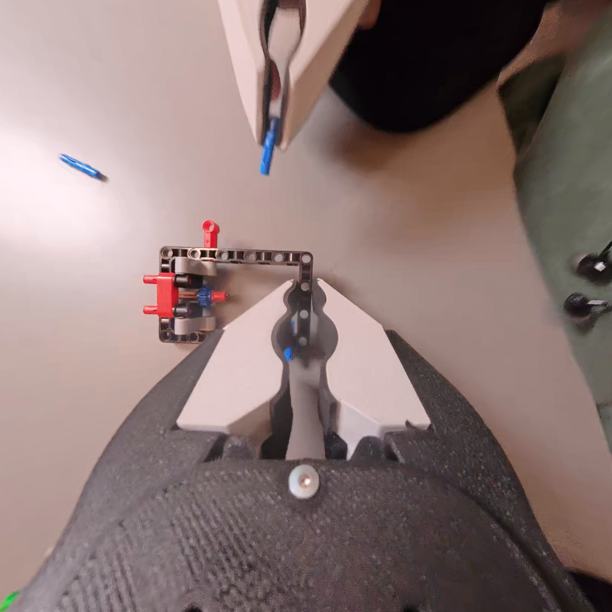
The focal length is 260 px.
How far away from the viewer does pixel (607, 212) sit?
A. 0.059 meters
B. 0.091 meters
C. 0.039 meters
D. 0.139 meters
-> D.
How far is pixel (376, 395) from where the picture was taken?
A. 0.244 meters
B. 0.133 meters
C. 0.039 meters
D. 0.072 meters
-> D.
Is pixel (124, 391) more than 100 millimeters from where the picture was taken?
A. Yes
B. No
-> A.
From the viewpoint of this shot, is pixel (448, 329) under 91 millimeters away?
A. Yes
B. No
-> B.
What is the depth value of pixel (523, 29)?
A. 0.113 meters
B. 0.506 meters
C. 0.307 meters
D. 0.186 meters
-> D.
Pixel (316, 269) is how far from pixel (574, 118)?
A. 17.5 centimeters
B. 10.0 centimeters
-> A.
